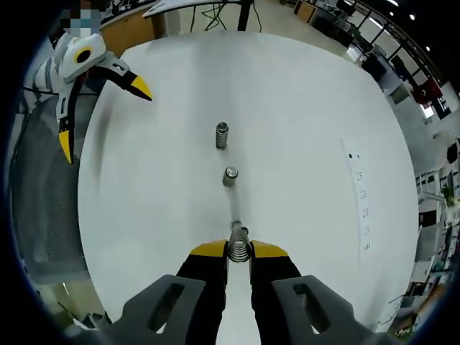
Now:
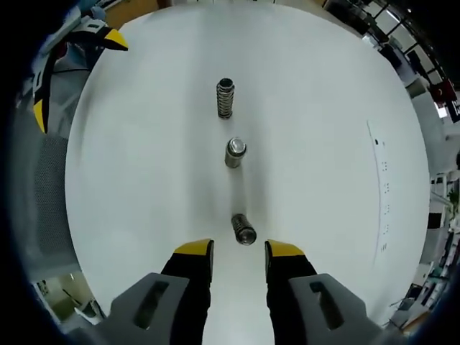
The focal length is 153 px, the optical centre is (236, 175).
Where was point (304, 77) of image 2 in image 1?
[285, 108]
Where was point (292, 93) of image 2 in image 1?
[274, 124]
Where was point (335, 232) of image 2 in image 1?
[316, 236]
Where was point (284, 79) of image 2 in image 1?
[267, 112]
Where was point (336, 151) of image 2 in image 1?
[313, 169]
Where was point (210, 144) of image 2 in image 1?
[210, 169]
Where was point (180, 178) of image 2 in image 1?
[187, 196]
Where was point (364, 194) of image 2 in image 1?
[342, 202]
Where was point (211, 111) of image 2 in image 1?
[210, 143]
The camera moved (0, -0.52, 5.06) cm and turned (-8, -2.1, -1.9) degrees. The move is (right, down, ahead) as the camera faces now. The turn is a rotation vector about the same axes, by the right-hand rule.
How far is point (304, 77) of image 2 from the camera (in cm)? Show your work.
In image 1: (285, 108)
Lens distortion: too large to triangulate
Depth by eye ≈ 19.0 cm
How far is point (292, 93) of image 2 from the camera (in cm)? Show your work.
In image 1: (274, 124)
Lens distortion: too large to triangulate
Depth by eye ≈ 18.4 cm
